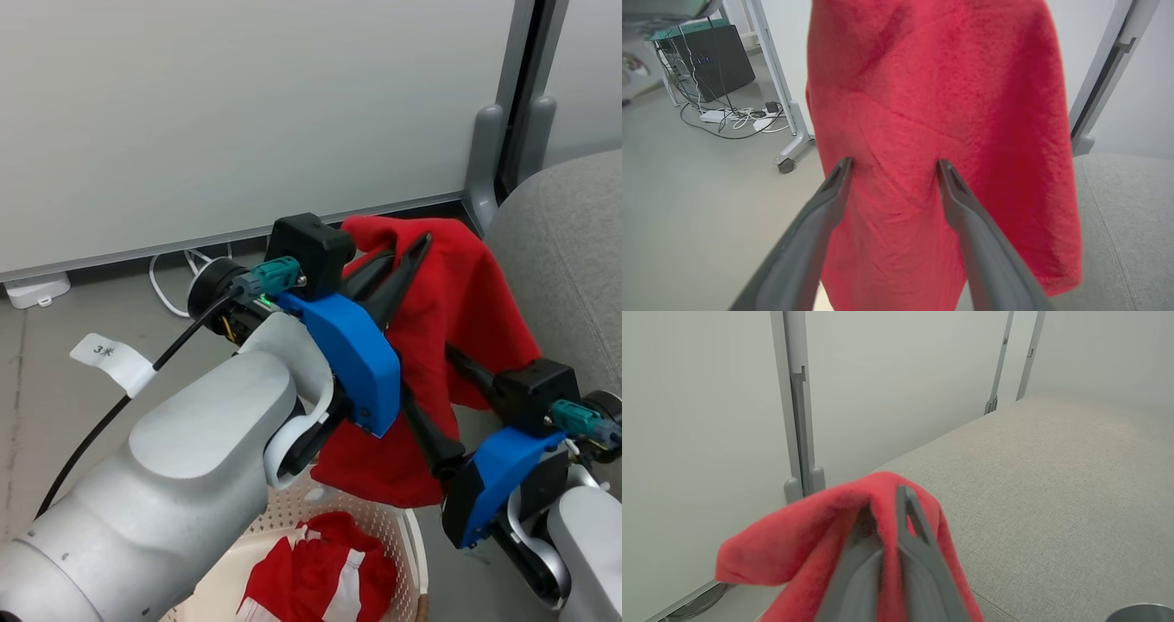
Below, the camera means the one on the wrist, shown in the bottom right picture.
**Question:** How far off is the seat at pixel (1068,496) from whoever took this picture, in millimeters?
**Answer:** That's 528 mm.

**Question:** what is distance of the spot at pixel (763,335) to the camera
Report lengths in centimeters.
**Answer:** About 60.7 cm from the camera.

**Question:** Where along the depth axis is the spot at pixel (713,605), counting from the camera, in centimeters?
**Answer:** Around 73.3 cm.

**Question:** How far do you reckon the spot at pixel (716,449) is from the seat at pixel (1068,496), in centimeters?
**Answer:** Straight line: 64.7 cm.

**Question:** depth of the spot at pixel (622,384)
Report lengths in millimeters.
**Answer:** Its depth is about 461 mm.

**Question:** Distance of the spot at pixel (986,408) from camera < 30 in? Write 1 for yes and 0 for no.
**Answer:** 0

